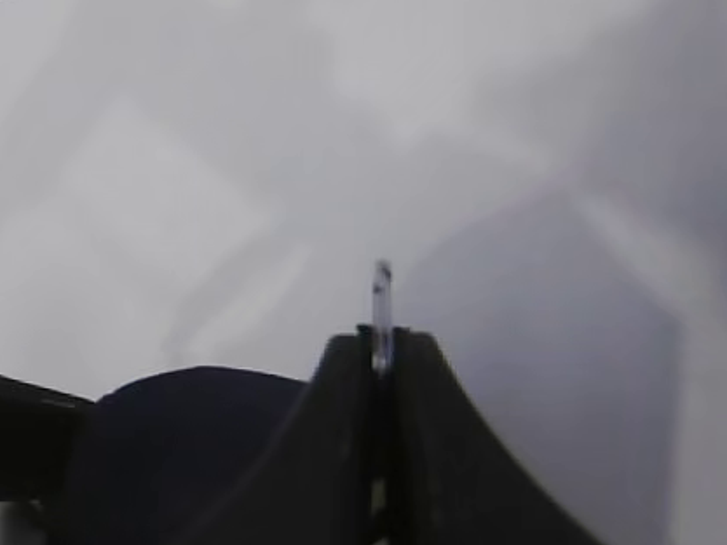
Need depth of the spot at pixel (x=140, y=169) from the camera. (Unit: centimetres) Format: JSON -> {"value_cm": 50.6}
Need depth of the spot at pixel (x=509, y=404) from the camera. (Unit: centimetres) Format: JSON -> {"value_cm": 33.7}
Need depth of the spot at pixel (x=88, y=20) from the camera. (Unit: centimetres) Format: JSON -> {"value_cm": 59.9}
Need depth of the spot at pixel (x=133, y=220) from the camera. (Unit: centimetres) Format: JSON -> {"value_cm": 49.1}
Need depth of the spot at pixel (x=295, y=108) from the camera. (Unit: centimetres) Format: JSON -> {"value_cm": 46.0}
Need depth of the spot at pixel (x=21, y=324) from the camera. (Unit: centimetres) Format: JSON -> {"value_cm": 50.2}
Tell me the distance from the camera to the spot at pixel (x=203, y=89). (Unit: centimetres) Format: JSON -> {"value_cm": 50.5}
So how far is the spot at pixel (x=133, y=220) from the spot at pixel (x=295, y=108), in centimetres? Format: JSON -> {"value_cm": 11.5}
